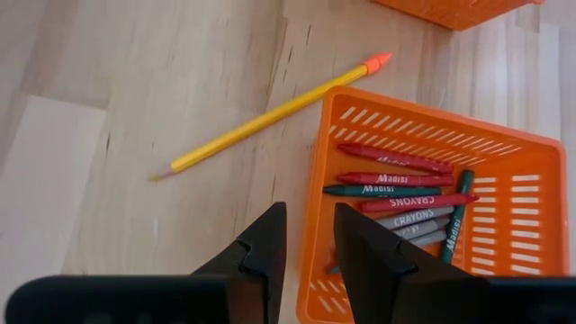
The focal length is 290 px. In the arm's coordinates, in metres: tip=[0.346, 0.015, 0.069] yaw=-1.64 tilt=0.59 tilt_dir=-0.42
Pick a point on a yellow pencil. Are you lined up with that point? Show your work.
Yellow pencil: pixel (269, 113)
Spot straight below the gripper: (275, 217)
Error right in the picture ≈ -0.005 m
Error up in the picture ≈ 0.065 m
Picture right, in the arm's axes = (cos(yaw), sin(yaw)) = (cos(-1.64), sin(-1.64)) = (-0.069, -0.998)
Picture up, in the arm's axes = (-sin(yaw), cos(yaw)) = (0.998, -0.069)
Move = error right × picture right + error up × picture up = -0.005 × (-0.069, -0.998) + 0.065 × (0.998, -0.069) = (0.065, 0.001) m
Goal = tip + move = (0.346, 0.015) + (0.065, 0.001) = (0.411, 0.016) m
Distance to move = √(0.065² + 0.001²) = 0.065 m
Lined up (within 0.02 m)? 0.065 ≥ 0.02, so no
